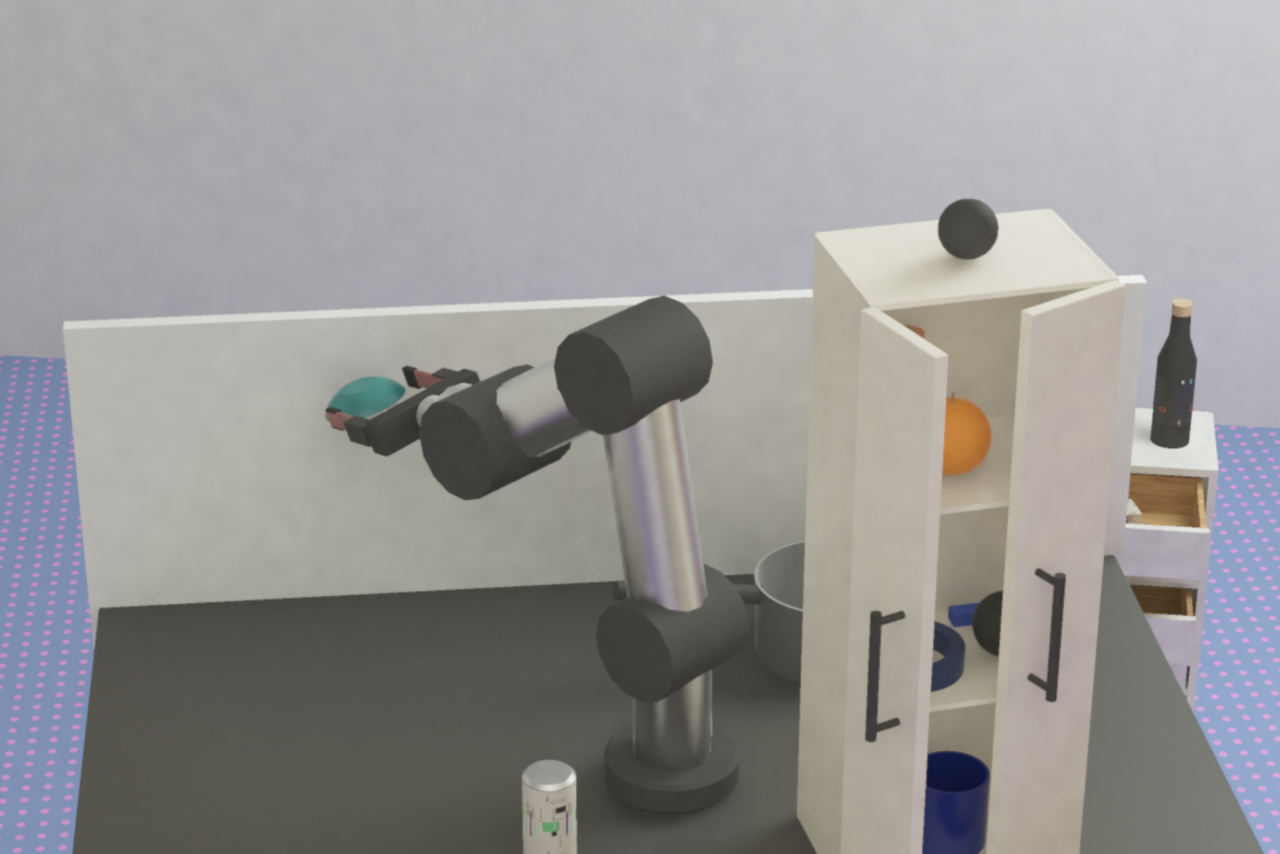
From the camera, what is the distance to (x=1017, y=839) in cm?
293.8

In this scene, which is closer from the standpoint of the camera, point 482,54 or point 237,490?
point 237,490

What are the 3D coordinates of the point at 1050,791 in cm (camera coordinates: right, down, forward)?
(40.4, 35.8, 294.0)

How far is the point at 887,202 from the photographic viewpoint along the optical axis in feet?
18.34

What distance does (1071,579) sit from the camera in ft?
9.30

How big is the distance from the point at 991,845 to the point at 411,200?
3.01 metres

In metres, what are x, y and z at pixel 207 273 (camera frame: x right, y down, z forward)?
(-0.844, -0.300, 5.836)

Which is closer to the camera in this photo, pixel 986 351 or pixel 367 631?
pixel 986 351

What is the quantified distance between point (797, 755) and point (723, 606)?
0.771 feet

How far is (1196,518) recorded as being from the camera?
4.48 meters

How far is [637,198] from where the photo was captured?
222.44 inches

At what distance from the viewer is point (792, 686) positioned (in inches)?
131.86

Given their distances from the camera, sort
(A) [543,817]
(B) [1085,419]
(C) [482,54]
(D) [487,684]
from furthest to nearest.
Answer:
(C) [482,54] → (D) [487,684] → (A) [543,817] → (B) [1085,419]

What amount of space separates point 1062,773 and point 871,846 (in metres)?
0.21

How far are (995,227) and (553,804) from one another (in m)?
0.72

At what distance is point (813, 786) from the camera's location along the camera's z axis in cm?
304.8

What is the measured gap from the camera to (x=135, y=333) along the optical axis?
334.8 cm
